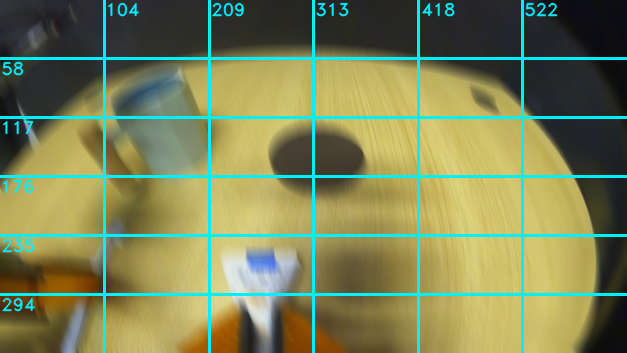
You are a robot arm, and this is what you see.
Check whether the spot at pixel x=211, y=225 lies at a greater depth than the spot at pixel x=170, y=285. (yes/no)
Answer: yes
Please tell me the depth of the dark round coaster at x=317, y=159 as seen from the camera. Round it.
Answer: roughly 28 cm
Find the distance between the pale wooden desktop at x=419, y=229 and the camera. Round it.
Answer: roughly 23 cm
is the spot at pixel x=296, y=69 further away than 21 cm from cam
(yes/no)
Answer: yes
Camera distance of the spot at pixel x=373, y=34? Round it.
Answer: roughly 47 cm
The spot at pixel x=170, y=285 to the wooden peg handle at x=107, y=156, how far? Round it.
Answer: roughly 16 cm
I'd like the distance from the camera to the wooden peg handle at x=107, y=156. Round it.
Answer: roughly 18 cm
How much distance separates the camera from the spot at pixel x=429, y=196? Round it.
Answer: roughly 26 cm
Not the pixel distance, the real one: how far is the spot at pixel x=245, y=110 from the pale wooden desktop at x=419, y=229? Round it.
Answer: roughly 29 cm
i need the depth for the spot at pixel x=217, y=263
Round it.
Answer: roughly 20 cm
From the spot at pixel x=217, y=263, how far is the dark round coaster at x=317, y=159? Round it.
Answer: roughly 17 cm
